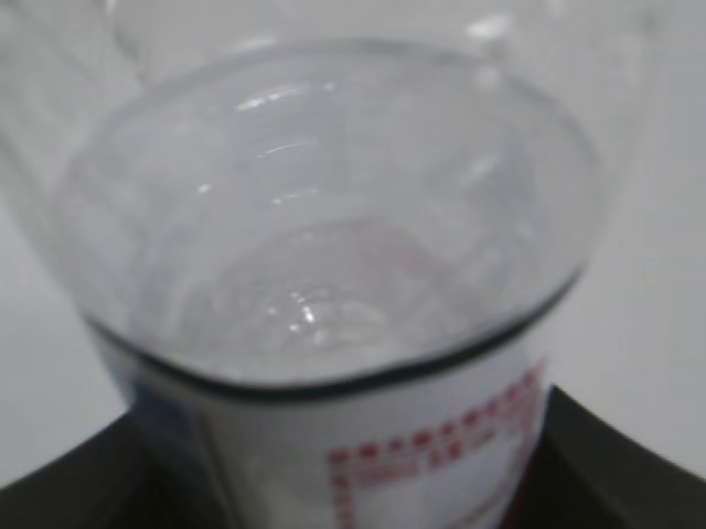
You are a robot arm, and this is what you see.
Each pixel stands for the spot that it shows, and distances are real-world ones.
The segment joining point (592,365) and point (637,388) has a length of 2 centimetres.
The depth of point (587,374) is 30 centimetres.
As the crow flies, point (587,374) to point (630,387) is 2 centimetres.
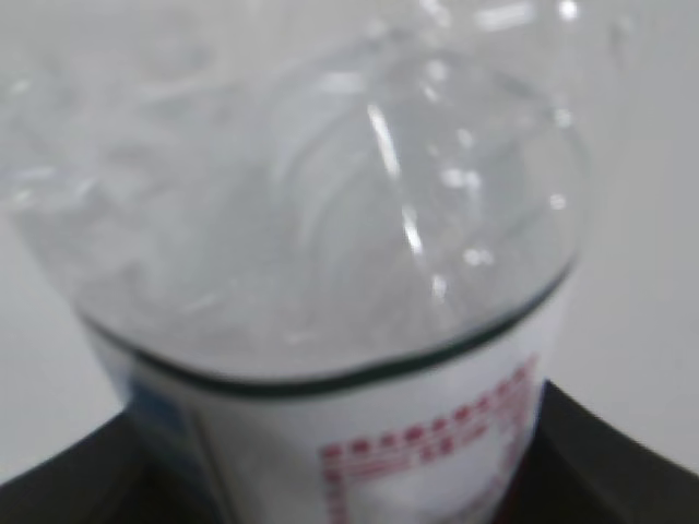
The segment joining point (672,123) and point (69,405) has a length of 36 centimetres.
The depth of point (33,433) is 28 centimetres.
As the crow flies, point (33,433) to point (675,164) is 37 centimetres.
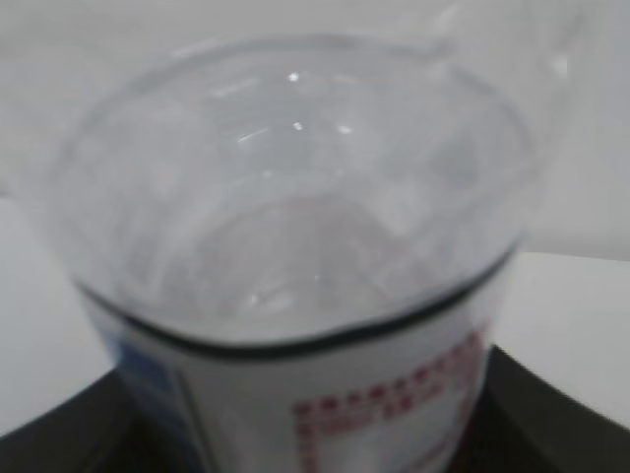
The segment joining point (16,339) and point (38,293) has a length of 3 centimetres.
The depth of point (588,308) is 23 centimetres.
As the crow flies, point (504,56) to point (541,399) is 22 centimetres.
